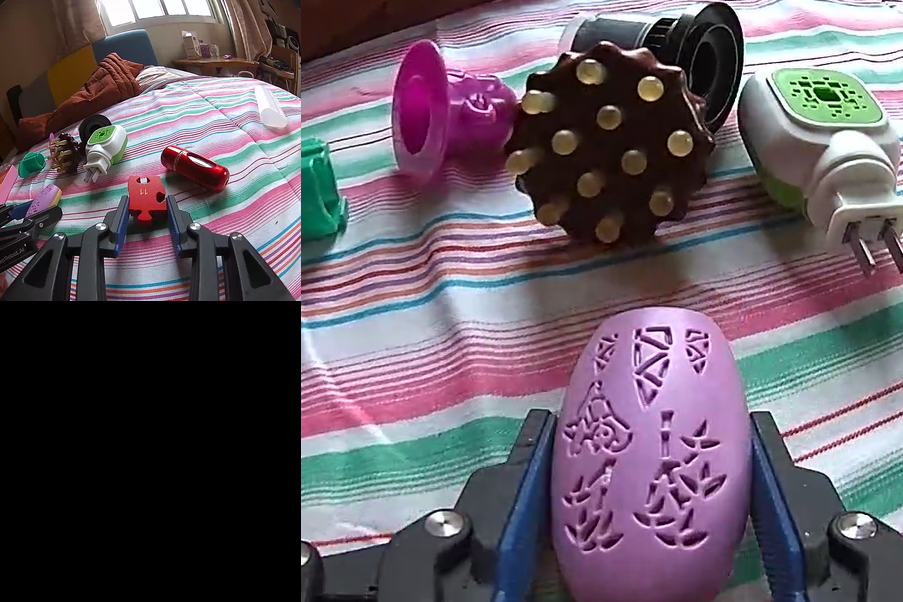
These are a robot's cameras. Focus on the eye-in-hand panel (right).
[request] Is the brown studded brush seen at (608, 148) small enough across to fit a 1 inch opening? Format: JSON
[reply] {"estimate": false}
